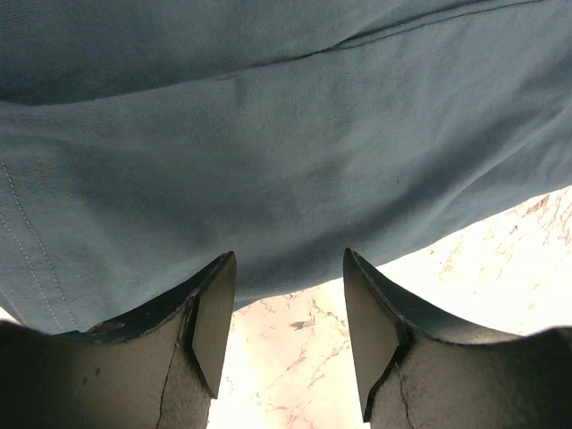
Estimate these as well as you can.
how far away is the spot at pixel x=236, y=314 from the spot at pixel x=191, y=46
Answer in cm. Digits only.

13.7

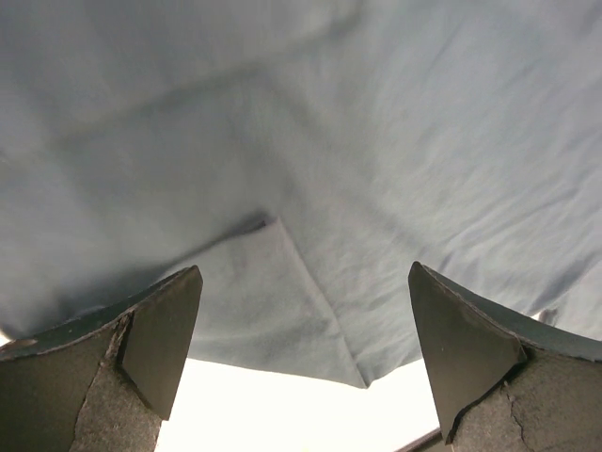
how far away is the spot at pixel x=306, y=339 from the spot at pixel x=287, y=260
Answer in cm. Digits only.

6.8

